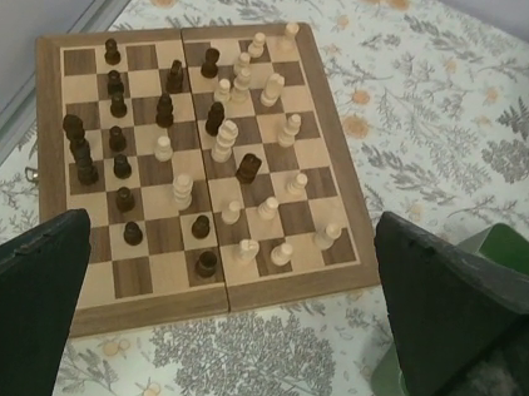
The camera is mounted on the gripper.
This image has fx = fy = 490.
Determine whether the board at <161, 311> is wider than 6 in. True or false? true
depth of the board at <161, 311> It's 38.5 cm away.
